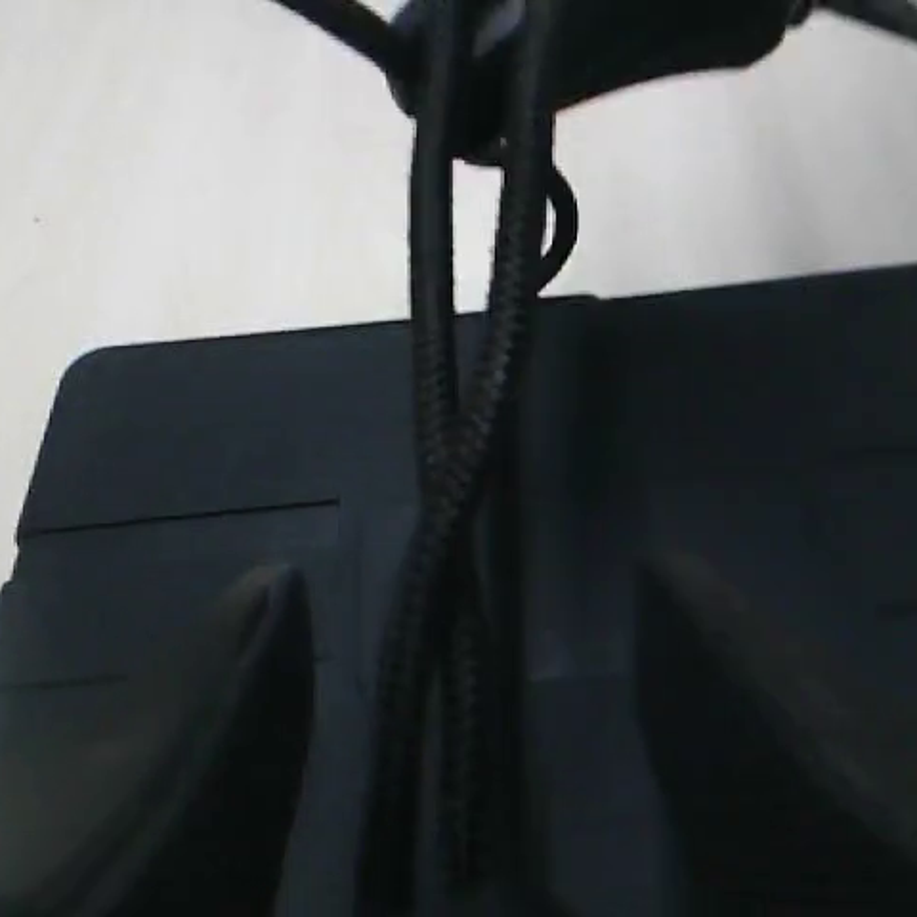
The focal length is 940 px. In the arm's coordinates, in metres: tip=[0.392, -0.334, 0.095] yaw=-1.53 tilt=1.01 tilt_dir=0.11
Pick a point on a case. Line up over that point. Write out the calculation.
Case: at (866, 421)
Going straight down, the gripper lands at: (510, 807)
Gap right in the picture ≈ 0.082 m
Gap up in the picture ≈ 0.079 m
Picture right, in the arm's axes = (cos(yaw), sin(yaw)) = (cos(-1.53), sin(-1.53)) = (0.041, -0.999)
Picture up, in the arm's axes = (-sin(yaw), cos(yaw)) = (0.999, 0.041)
Move = gap right × picture right + gap up × picture up = 0.082 × (0.041, -0.999) + 0.079 × (0.999, 0.041) = (0.082, -0.079) m
Goal = tip + move = (0.392, -0.334) + (0.082, -0.079) = (0.474, -0.413) m
Length of the move = √(0.082² + (-0.079)²) = 0.114 m
Lined up before the move (within 0.02 m)? 0.114 ≥ 0.02, so no
